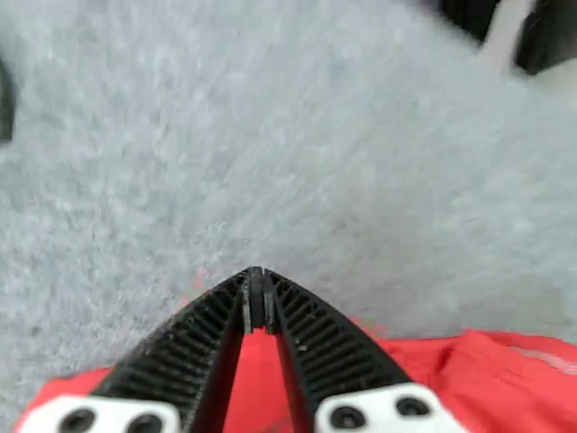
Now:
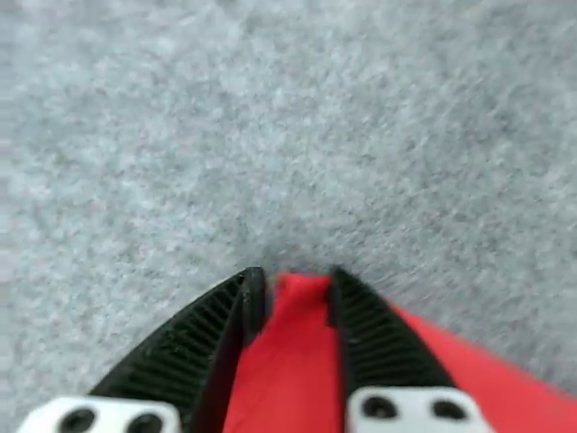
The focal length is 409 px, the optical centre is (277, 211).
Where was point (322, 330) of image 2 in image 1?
hidden
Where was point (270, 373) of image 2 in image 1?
hidden
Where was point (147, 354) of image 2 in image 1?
on the gripper
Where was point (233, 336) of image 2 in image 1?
on the gripper
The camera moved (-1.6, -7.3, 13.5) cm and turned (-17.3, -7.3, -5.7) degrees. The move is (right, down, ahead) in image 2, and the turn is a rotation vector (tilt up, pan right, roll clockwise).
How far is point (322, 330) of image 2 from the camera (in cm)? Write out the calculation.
Same point in image 1: hidden, so can't triangulate
Depth ≈ 13.2 cm
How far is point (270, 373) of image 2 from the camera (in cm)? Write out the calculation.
Same point in image 1: hidden, so can't triangulate
Depth ≈ 13.4 cm
